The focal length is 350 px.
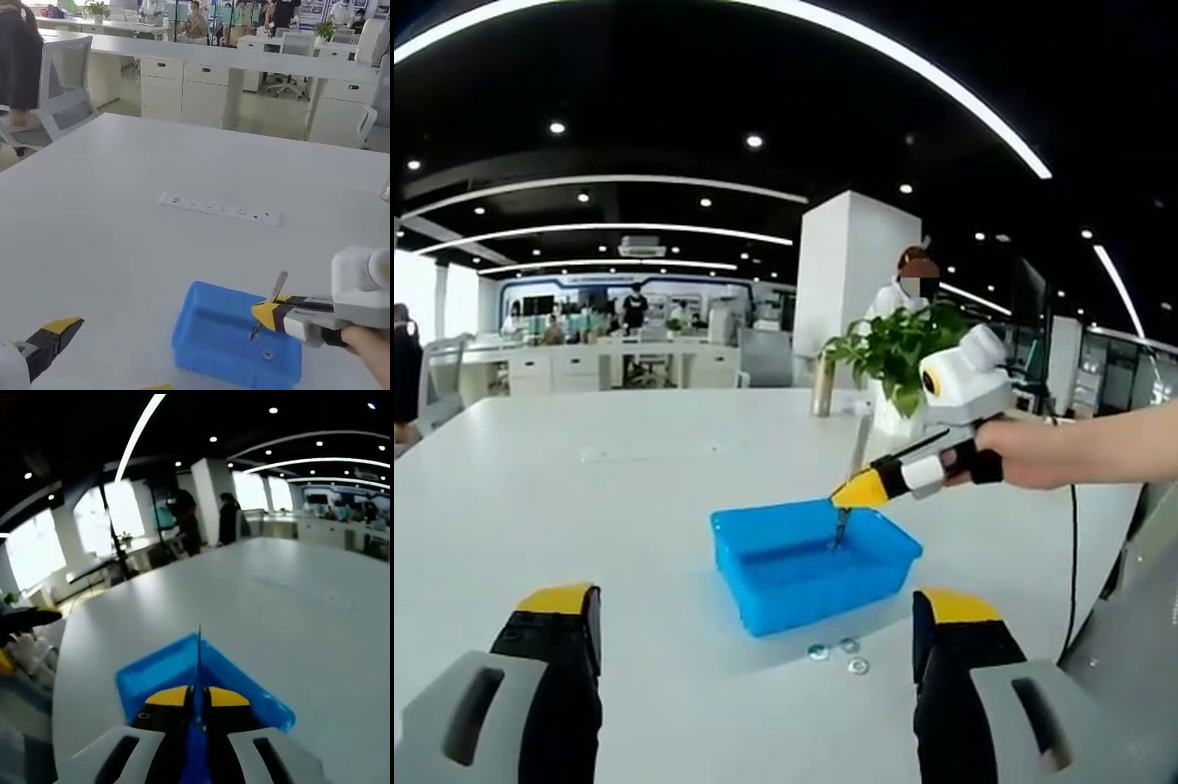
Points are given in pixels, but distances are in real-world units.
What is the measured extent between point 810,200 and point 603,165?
7.125 ft

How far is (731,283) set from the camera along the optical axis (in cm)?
483.9

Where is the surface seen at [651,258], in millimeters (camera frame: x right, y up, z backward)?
(-1947, 2023, -4573)

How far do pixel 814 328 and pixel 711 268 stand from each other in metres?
2.231

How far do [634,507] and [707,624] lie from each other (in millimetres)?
211

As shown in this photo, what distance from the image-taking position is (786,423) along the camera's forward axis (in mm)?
832

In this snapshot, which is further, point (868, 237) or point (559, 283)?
point (559, 283)

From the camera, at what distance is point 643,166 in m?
2.601

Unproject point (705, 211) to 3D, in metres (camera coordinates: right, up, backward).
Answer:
(-0.990, 2.362, -3.938)

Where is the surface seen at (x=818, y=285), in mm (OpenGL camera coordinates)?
(346, 1081, -3357)

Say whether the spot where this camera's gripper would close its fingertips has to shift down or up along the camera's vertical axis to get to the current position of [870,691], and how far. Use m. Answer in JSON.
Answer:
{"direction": "down", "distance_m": 0.138}

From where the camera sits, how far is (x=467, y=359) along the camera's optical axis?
187.9cm

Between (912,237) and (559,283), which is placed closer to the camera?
(912,237)

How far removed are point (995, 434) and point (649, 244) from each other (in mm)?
5230

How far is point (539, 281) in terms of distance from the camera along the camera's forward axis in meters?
4.278

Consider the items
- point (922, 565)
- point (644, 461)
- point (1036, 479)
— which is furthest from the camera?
point (644, 461)

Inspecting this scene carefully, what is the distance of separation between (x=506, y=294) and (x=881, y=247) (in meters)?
5.634

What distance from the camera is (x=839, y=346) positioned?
0.840 meters

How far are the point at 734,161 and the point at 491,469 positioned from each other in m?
3.196

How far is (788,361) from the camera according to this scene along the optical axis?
2.837 meters

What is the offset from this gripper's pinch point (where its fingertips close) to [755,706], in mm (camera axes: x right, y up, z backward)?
(-10, -134, -45)

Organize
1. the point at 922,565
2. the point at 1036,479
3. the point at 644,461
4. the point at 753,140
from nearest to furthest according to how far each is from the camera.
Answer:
the point at 1036,479
the point at 922,565
the point at 644,461
the point at 753,140

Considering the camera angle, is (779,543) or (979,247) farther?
(979,247)

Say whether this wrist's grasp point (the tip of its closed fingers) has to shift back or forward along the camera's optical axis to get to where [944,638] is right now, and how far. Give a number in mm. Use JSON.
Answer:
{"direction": "back", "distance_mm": 39}

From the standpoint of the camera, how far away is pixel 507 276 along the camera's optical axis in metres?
4.135

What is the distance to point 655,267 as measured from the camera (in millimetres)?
4604

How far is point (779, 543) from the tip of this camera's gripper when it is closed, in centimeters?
24.1
